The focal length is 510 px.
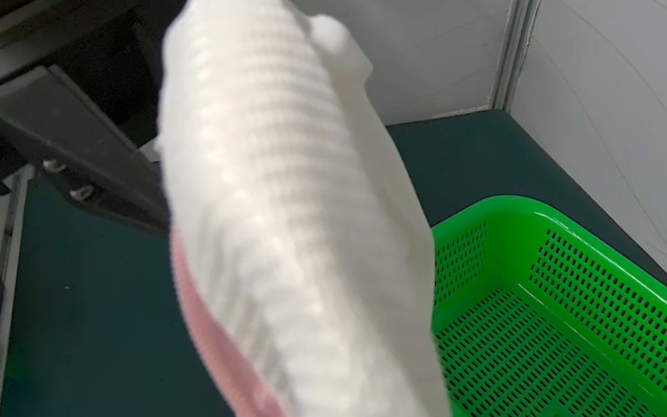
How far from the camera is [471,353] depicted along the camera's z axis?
53.3 cm

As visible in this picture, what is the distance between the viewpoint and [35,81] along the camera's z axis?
17.6 centimetres

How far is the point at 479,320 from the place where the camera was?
0.56 metres

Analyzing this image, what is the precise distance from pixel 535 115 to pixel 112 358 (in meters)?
0.70

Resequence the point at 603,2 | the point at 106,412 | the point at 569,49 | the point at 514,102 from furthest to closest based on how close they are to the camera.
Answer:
the point at 514,102 → the point at 569,49 → the point at 603,2 → the point at 106,412

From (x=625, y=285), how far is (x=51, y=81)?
0.51 meters

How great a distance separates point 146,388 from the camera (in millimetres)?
508

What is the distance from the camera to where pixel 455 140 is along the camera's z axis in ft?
2.80

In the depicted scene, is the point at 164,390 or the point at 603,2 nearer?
the point at 164,390

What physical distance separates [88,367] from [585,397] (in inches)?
19.04

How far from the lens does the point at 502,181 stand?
77.7cm

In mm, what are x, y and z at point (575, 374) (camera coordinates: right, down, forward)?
(261, 165, 512)

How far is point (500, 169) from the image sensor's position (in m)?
0.80

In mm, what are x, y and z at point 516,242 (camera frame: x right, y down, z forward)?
(218, 37, 571)

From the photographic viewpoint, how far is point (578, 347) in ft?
1.75

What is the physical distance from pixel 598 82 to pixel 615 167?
0.12 m

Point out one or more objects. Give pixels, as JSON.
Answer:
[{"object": "white mesh", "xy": [306, 236]}]

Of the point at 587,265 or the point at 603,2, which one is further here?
the point at 603,2
